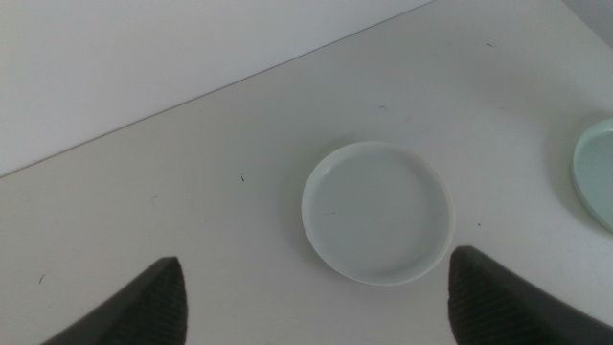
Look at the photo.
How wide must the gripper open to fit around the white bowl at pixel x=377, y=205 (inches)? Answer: Something like 7.5 inches.
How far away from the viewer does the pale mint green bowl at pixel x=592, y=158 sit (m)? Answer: Roughly 0.598 metres from the viewpoint.
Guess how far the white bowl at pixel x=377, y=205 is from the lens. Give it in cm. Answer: Estimated at 57.2 centimetres.
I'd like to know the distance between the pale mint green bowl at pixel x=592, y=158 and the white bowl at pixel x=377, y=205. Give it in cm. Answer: Straight line: 30.6 centimetres.
